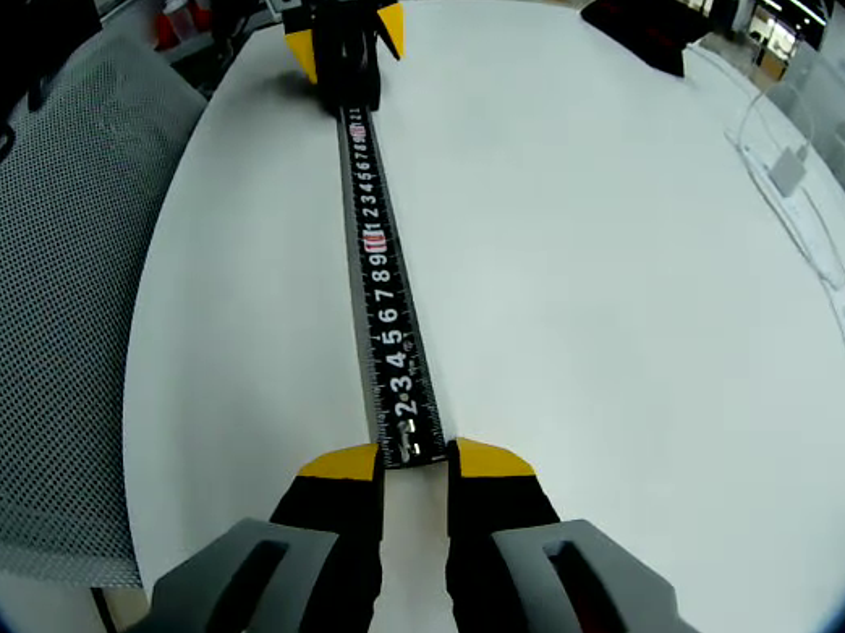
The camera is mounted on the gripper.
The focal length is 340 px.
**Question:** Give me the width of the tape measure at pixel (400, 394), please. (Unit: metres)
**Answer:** 0.026 metres, roughly.

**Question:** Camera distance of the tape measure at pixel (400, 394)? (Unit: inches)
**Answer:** Its depth is about 5.1 inches.

